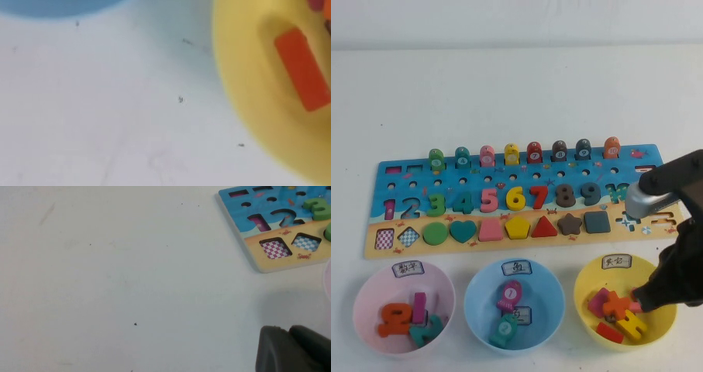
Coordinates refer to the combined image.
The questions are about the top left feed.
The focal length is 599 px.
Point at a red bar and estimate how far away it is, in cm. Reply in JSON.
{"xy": [302, 70], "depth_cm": 24.0}
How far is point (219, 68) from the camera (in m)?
0.20
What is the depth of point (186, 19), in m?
0.25
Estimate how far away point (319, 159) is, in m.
0.22
